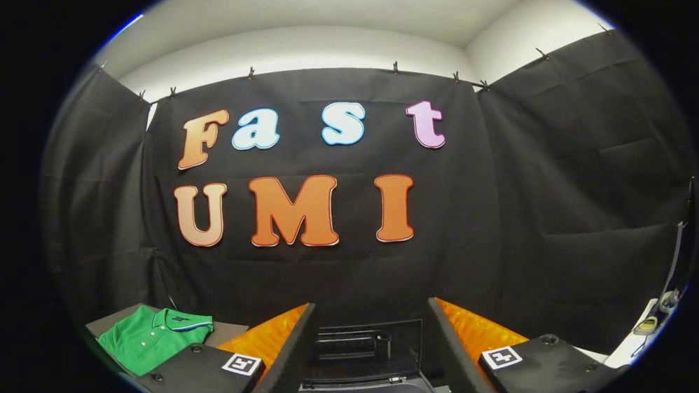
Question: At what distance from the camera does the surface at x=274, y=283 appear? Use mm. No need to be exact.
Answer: 886 millimeters

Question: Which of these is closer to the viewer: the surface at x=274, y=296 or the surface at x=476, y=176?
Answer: the surface at x=274, y=296

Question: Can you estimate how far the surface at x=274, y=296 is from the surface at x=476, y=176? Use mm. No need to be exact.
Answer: 1182 millimeters

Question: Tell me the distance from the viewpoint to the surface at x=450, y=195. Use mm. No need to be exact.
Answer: 994 millimeters

